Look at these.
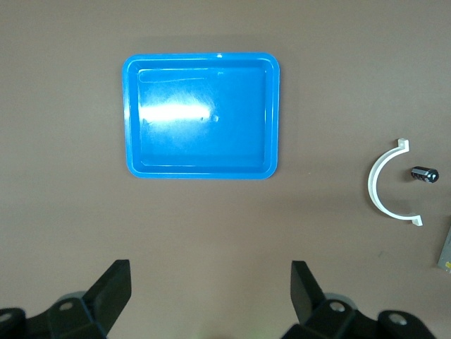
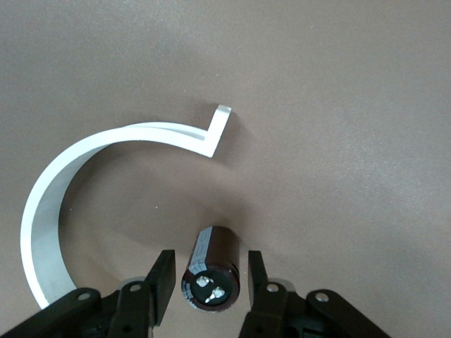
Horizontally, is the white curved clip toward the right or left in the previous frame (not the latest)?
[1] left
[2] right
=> 2
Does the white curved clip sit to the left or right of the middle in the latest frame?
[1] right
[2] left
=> 2
